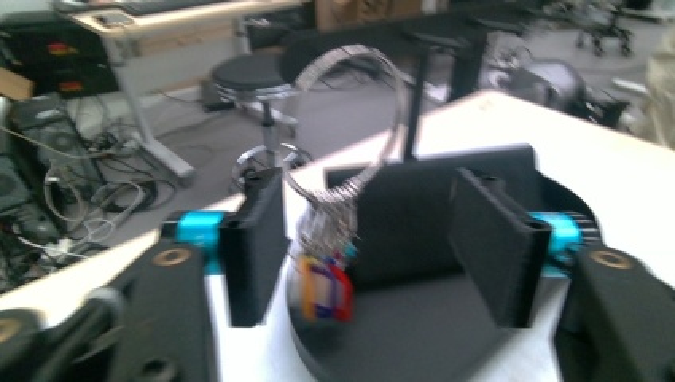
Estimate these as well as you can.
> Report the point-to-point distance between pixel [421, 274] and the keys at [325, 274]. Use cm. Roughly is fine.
11cm
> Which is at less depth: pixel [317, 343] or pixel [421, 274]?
Pixel [317, 343]
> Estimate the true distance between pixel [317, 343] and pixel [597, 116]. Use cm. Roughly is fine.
189cm
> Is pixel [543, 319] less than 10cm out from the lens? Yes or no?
No
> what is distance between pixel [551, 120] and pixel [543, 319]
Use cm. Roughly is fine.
38cm
